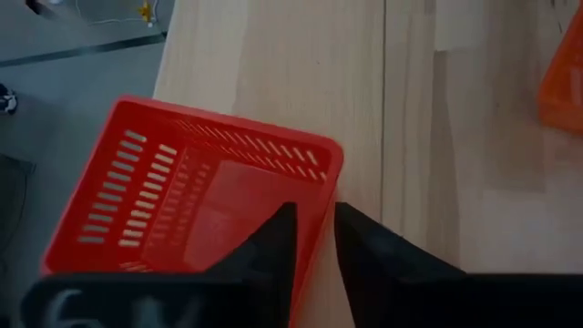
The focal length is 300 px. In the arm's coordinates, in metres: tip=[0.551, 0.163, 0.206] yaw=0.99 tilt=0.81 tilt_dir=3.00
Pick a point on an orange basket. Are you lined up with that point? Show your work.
Orange basket: pixel (561, 87)
Going straight down, the gripper lands at: (390, 255)
Gap right in the picture ≈ 0.149 m
Gap up in the picture ≈ 0.119 m
Picture right, in the arm's axes = (cos(yaw), sin(yaw)) = (cos(0.99), sin(0.99)) = (0.549, 0.836)
Picture up, in the arm's axes = (-sin(yaw), cos(yaw)) = (-0.836, 0.549)
Move = gap right × picture right + gap up × picture up = 0.149 × (0.549, 0.836) + 0.119 × (-0.836, 0.549) = (-0.018, 0.190) m
New position = tip + move = (0.551, 0.163) + (-0.018, 0.190) = (0.533, 0.353) m
Distance to move = √((-0.018)² + 0.190²) = 0.191 m
Lined up (within 0.02 m)? 0.191 ≥ 0.02, so no
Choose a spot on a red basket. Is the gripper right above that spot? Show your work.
Red basket: pixel (209, 179)
Going straight down, the gripper lands at: (390, 255)
Gap right in the picture ≈ -0.145 m
Gap up in the picture ≈ 0.068 m
Picture right, in the arm's axes = (cos(yaw), sin(yaw)) = (cos(0.99), sin(0.99)) = (0.549, 0.836)
Picture up, in the arm's axes = (-sin(yaw), cos(yaw)) = (-0.836, 0.549)
Move = gap right × picture right + gap up × picture up = -0.145 × (0.549, 0.836) + 0.068 × (-0.836, 0.549) = (-0.136, -0.084) m
New position = tip + move = (0.551, 0.163) + (-0.136, -0.084) = (0.415, 0.079) m
Distance to move = √((-0.136)² + (-0.084)²) = 0.160 m
Lined up (within 0.02 m)? 0.160 ≥ 0.02, so no
